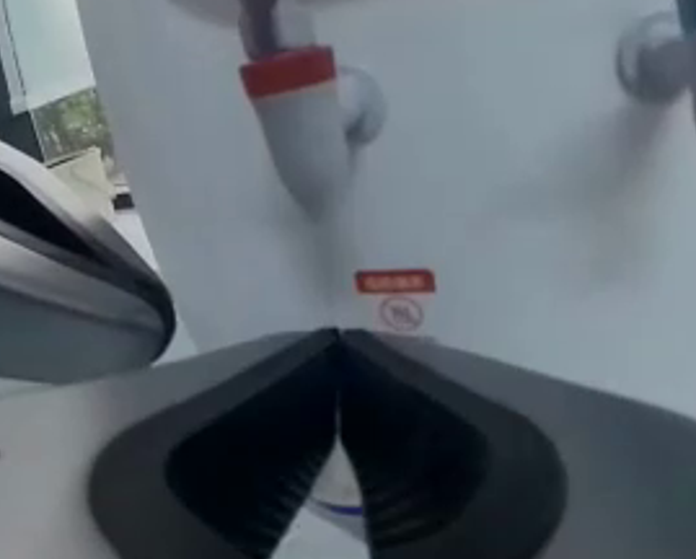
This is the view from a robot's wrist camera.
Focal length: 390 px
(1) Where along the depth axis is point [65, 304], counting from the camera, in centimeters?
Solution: 8.4
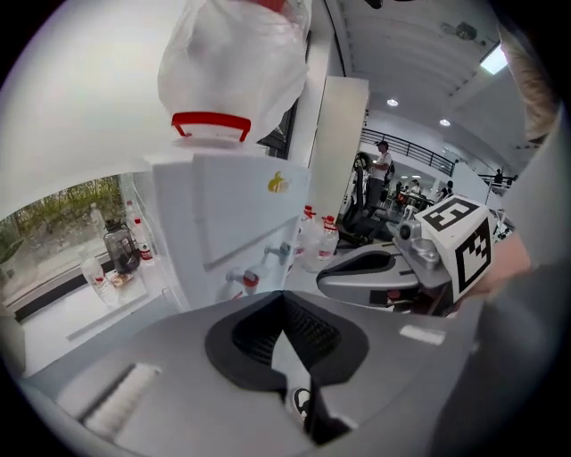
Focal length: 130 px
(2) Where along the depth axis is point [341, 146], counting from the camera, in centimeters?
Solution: 106.6
